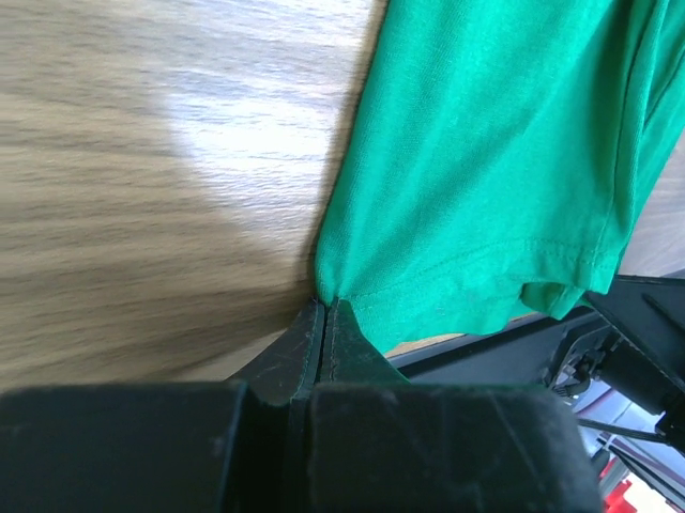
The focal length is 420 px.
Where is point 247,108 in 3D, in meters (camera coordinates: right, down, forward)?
(-0.024, -0.038, 0.104)

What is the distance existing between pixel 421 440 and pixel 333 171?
10.5cm

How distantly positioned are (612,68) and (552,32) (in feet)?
0.188

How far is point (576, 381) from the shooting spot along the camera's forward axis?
371mm

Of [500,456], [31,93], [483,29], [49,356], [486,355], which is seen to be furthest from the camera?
[486,355]

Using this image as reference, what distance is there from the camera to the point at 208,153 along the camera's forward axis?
0.104 metres

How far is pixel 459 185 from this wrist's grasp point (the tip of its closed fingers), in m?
0.067

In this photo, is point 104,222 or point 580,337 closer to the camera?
point 104,222

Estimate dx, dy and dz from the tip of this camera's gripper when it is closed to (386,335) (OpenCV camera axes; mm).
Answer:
(23, 14, 24)

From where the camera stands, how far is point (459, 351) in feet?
0.789

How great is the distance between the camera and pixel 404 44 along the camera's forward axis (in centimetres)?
11.7

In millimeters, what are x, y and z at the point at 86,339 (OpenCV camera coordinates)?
(-68, 20, 109)

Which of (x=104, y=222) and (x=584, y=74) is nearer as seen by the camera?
(x=104, y=222)

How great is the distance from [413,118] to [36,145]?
3.89 inches

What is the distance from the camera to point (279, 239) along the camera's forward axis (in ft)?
0.425

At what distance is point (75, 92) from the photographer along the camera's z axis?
0.271 feet

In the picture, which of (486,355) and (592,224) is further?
(486,355)

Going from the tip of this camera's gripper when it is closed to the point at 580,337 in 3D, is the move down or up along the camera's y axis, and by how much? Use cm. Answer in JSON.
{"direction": "down", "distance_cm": 4.7}

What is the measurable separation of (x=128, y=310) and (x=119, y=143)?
4.5 centimetres

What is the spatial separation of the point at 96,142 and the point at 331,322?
7.1cm

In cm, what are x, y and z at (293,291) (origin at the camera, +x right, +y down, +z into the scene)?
(-1.8, 1.0, 14.3)

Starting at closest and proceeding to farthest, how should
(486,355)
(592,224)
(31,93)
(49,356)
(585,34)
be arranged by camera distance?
1. (31,93)
2. (49,356)
3. (585,34)
4. (592,224)
5. (486,355)

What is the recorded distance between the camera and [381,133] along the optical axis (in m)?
0.127

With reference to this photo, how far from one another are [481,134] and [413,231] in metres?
0.044

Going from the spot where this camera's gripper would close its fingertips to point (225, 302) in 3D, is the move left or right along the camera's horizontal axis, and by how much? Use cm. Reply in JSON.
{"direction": "left", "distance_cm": 3.1}

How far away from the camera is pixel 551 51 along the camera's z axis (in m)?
0.153

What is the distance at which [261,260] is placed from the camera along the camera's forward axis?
5.09 inches
